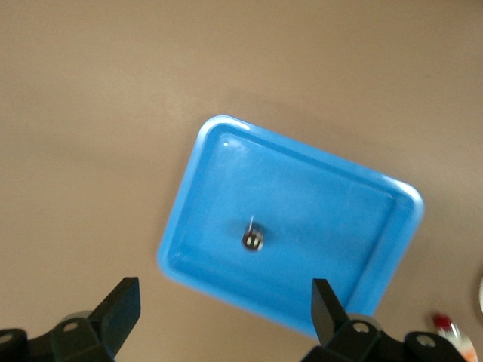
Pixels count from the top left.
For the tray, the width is 335 mm.
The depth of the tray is 445 mm.
